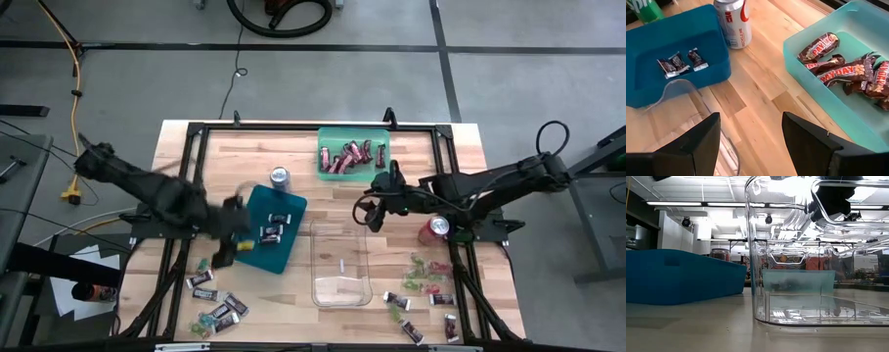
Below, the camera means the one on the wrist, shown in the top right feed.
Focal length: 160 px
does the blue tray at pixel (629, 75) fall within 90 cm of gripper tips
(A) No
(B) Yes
B

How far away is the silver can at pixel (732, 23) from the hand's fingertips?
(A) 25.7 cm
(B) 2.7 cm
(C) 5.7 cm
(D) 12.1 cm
A

